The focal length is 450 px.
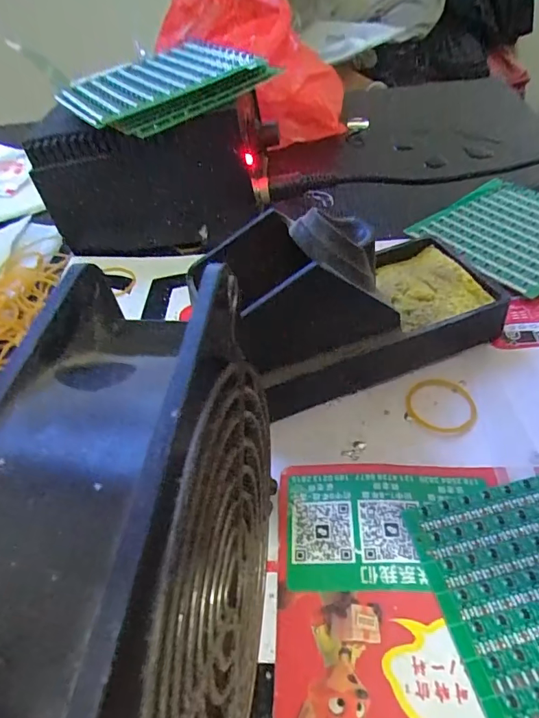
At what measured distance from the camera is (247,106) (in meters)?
0.326

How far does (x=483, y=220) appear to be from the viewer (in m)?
0.306

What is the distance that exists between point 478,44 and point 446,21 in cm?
15.9

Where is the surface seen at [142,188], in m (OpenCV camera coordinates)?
(-0.082, -0.110, 0.291)

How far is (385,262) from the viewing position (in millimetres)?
269

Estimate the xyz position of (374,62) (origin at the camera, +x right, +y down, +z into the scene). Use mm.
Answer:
(263, -742, 1134)

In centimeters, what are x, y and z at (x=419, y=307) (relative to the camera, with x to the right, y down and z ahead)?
(7.9, -2.7, 23.9)

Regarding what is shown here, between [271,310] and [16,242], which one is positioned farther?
[16,242]

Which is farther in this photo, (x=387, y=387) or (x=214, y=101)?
(x=214, y=101)

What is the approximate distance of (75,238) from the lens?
320 mm

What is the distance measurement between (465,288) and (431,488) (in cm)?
11.4

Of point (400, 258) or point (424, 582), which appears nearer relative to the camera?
point (424, 582)

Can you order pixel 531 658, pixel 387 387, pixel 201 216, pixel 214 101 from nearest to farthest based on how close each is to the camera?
1. pixel 531 658
2. pixel 387 387
3. pixel 214 101
4. pixel 201 216

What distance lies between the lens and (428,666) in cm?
14.6

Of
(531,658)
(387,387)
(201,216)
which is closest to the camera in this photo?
(531,658)

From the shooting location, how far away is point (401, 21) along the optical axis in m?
1.102

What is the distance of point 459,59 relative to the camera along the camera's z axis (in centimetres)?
126.1

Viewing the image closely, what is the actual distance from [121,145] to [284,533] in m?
0.237

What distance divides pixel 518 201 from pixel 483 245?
0.208 feet

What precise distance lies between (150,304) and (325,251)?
0.143 metres

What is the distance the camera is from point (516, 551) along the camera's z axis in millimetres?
164

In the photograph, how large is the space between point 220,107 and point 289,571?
0.249m

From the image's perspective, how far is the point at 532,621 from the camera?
0.150m
